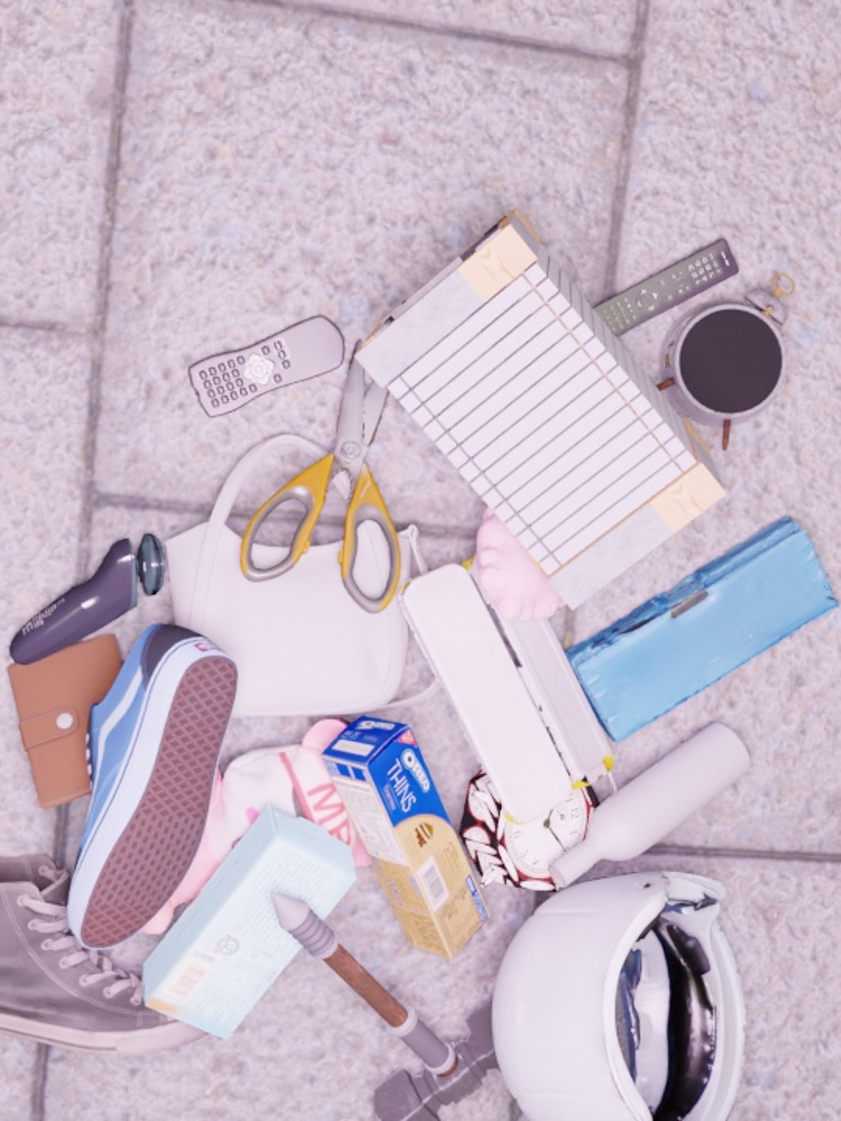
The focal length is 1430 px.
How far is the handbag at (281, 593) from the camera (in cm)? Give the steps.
Endpoints: (290, 434), (290, 717)
True span ≈ 22.5 cm
Span in the image = 717 - 434 = 283 px
Depth = focal length * true span / span in the image = 1430 * 22.5 / 283 = 113.7 cm
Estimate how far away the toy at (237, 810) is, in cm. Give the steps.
Endpoints: (141, 931), (367, 856)
True span ≈ 18.8 cm
Span in the image = sqrt((367 - 141)^2 + (931 - 856)^2) = 238 px
Depth = focal length * true span / span in the image = 1430 * 18.8 / 238 = 113.0 cm
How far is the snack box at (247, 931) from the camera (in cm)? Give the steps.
Endpoints: (321, 828), (171, 1017)
True span ≈ 18.3 cm
Span in the image = sqrt((321 - 171)^2 + (1017 - 828)^2) = 241 px
Depth = focal length * true span / span in the image = 1430 * 18.3 / 241 = 108.6 cm
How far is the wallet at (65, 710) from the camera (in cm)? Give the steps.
Endpoints: (65, 647), (64, 804)
True span ≈ 12.1 cm
Span in the image = sqrt((65 - 64)^2 + (804 - 647)^2) = 157 px
Depth = focal length * true span / span in the image = 1430 * 12.1 / 157 = 110.2 cm
